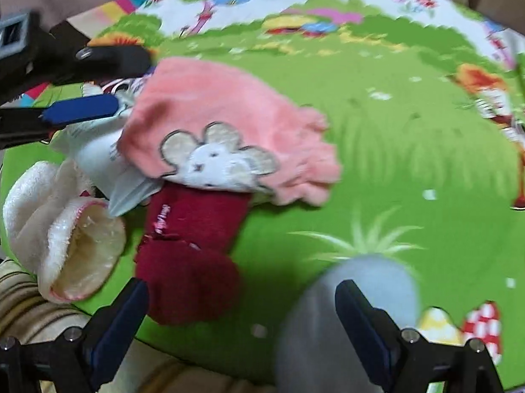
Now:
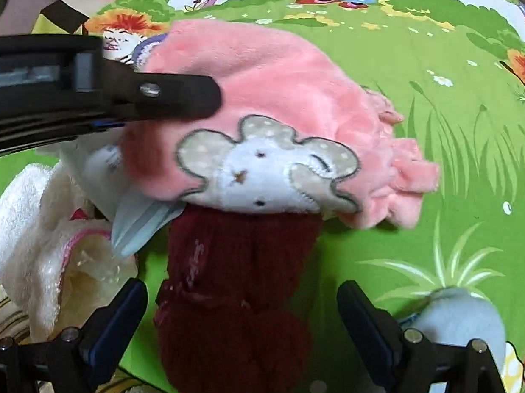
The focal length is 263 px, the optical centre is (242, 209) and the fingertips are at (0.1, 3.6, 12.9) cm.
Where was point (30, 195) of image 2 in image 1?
[40, 185]
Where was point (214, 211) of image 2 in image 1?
[181, 186]
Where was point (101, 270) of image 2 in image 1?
[100, 234]
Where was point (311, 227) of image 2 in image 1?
[240, 201]
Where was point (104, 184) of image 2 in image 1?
[104, 169]
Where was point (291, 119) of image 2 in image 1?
[240, 128]
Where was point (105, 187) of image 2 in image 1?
[105, 171]
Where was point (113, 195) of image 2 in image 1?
[111, 177]
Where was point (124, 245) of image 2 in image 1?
[118, 211]
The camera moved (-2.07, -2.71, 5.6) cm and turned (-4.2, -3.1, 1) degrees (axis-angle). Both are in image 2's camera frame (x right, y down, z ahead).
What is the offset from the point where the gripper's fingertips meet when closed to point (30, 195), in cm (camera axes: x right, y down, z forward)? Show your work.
Same point in image 1: (40, 185)
Lens distortion: too large to triangulate
Depth ≈ 17.5 cm
Right of the camera ≈ -18.7 cm
Down from the camera ≈ -1.2 cm
From the fingertips = (right, down, depth) - fingertips = (-18.7, -1.2, 17.5) - (0.1, 3.6, 12.9) = (-18.8, -4.8, 4.6) cm
Is that point where the fingertips would close? no
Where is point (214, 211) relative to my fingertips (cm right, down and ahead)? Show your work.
Same point in image 1: (181, 186)
Lens distortion: small
Without the rotation = (181, 186) rotated by (4.2, 3.1, -1) degrees = (195, 168)
Shift in y = 168 - 211 = -43 px
Pixels from centre = 168 - 209 = -41 px
Depth = (focal length × move down - pixels from centre × move ahead) / shift = (263 × (-2.71) - (-41) × 5.6) / (-43) = (-712.73 - (-229.6)) / (-43) = -483.13 / (-43) = 11.2 cm
Right of the camera = (x - centre x) × depth / focal length = (214 - 242) × 11.2 / 263 = -1.2 cm
Down from the camera = (y - centre y) × depth / focal length = (211 - 209) × 11.2 / 263 = 0.1 cm
From the fingertips = (right, down, depth) - fingertips = (-1.2, 0.1, 11.2) - (0.1, 3.6, 12.9) = (-1.3, -3.5, -1.7) cm
Is that point where the fingertips would close? no
